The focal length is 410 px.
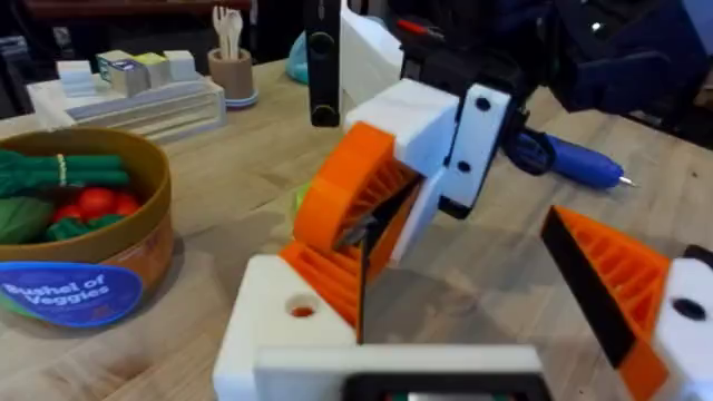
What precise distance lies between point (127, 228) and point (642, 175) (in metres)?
0.697

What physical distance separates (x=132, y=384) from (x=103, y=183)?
0.501 ft

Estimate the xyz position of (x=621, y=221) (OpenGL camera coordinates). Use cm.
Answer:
(34.2, -2.1, -51.8)

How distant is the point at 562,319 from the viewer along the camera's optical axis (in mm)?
373

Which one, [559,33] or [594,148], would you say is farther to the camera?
[594,148]

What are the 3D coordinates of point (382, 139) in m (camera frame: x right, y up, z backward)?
(0.012, 0.026, -0.164)

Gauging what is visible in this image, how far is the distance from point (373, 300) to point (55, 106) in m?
0.391

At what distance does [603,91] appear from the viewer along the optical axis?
10.66 inches

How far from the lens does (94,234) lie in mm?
239

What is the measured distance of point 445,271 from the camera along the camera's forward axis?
1.310 feet

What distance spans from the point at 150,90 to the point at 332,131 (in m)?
0.236

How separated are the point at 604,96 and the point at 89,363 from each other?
0.394 metres

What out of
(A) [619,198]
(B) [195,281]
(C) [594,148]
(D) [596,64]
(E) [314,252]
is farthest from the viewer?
(C) [594,148]

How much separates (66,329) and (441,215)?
36.5cm

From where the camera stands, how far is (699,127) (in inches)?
57.18

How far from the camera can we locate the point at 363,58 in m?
0.271

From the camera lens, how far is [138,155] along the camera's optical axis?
1.090 ft

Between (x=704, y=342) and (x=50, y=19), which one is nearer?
(x=704, y=342)

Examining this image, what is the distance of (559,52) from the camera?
0.892ft

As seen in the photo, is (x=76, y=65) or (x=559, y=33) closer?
(x=559, y=33)

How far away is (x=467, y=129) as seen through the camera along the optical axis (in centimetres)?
20.0

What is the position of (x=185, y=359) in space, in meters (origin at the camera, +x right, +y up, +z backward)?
(-0.120, -0.110, -0.290)

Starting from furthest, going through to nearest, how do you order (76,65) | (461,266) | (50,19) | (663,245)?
(50,19) → (663,245) → (76,65) → (461,266)
